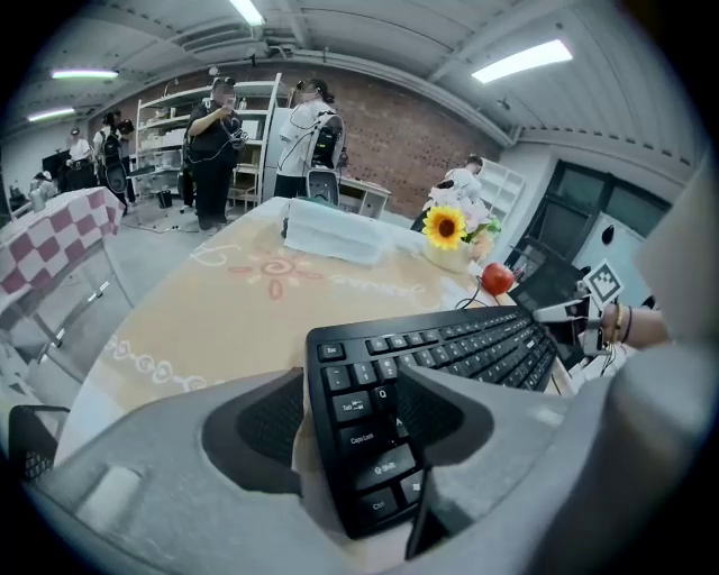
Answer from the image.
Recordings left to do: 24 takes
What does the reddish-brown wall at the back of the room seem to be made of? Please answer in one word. Brick
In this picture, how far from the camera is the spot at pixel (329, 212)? Around 0.25 m.
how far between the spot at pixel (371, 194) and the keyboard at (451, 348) My estimate is 2.91 m.
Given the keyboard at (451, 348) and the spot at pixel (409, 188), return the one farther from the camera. The spot at pixel (409, 188), it's more distant.
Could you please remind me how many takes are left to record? 24 takes are left.
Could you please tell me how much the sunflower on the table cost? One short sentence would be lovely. I'm sorry, but the photo can't show what the sunflower cost.
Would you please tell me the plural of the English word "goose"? The plural is "geese".
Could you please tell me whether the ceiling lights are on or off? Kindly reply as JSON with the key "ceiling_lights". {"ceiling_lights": "on"}
